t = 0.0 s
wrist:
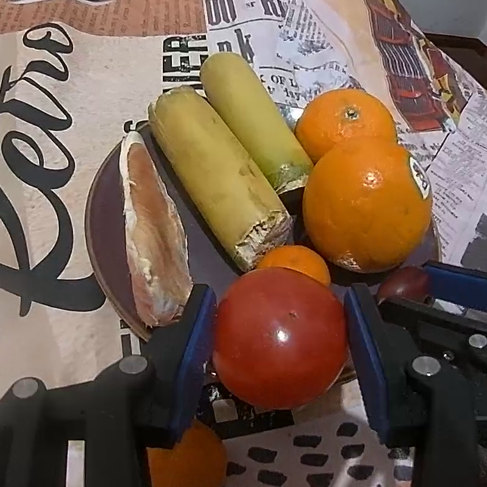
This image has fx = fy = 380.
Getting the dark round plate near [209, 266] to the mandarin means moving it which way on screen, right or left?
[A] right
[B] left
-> A
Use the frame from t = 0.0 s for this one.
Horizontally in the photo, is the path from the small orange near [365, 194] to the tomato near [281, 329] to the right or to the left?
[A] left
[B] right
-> A
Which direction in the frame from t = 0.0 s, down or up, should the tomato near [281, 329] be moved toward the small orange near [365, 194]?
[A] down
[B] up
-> B
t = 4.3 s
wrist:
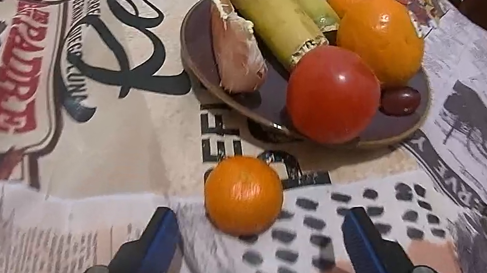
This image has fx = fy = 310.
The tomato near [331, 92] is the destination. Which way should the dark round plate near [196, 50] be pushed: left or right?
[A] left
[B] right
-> B
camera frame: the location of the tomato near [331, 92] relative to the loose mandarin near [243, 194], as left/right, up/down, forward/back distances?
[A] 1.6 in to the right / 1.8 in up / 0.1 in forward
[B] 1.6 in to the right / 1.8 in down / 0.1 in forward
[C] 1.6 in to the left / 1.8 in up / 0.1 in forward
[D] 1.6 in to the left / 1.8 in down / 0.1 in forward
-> A
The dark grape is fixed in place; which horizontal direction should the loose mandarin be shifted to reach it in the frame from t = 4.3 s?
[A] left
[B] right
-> B
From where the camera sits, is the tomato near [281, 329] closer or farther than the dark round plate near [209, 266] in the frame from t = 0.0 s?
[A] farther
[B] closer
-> B
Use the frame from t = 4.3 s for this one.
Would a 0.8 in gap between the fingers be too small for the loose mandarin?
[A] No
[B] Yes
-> B
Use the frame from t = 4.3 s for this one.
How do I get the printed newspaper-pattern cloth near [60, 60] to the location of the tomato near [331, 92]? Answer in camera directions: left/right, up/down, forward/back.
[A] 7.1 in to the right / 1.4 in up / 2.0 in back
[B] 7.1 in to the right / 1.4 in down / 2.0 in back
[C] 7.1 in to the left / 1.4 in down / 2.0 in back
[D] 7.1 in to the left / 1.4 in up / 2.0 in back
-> B
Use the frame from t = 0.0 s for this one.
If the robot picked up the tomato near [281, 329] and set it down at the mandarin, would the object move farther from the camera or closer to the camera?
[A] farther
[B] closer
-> A
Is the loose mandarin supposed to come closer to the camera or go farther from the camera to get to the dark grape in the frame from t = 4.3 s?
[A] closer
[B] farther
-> B
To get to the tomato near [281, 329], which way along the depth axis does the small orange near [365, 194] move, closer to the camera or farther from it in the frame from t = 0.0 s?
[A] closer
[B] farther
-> A
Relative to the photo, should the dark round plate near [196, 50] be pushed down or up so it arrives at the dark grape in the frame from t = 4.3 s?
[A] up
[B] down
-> B
